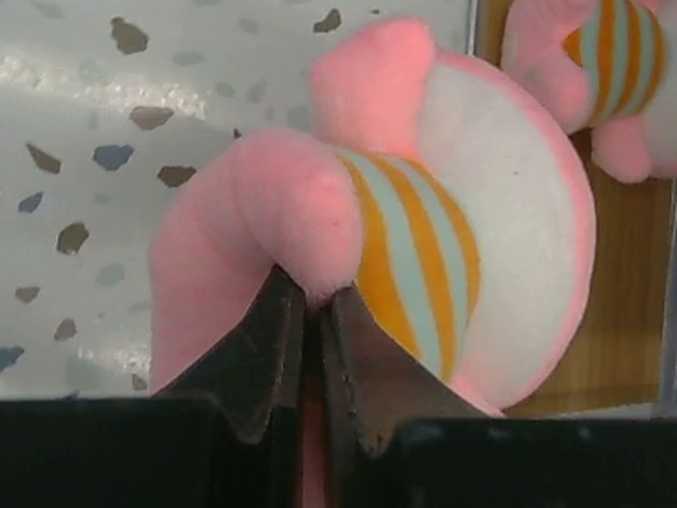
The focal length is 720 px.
Measure the straight-line distance from the surface at (235, 62) to the surface at (236, 169).
A) 5.9 in
B) 9.1 in
C) 3.8 in
B)
Measure the straight-line distance from the surface at (189, 22) to the surface at (265, 153).
A) 5.7 in
B) 2.2 in
C) 3.6 in
D) 9.1 in
D)
Measure the straight-line distance from the surface at (512, 291) to the surface at (131, 389).
A) 4.8 in
B) 8.9 in
C) 30.9 in
D) 16.6 in
B)
Guess how far the surface at (236, 169) is from the lens.
A) 10.6 in
B) 5.5 in
B)
the camera and the surface at (512, 291) less than 3 in apart?
A) Yes
B) No
B)
How far away from the viewer does the surface at (265, 153) sit?
A) 3.2 in
B) 1.2 in
C) 1.9 in
D) 5.4 in
D)
Depth of the surface at (189, 22) from the viewer?
A) 47.6 in
B) 25.2 in
C) 13.4 in
C)
